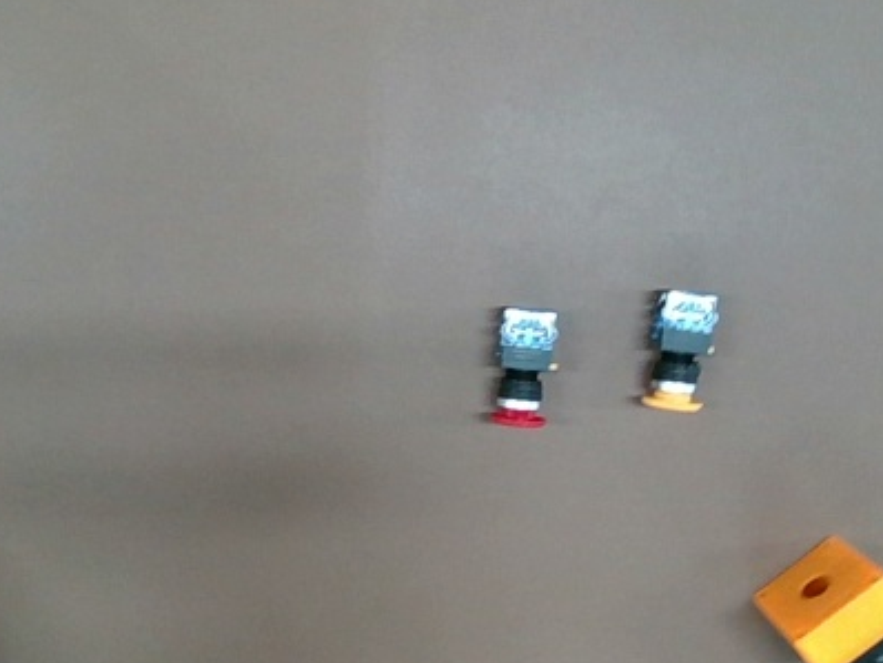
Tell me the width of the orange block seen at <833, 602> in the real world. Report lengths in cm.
7.4

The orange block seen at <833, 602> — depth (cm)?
54.2

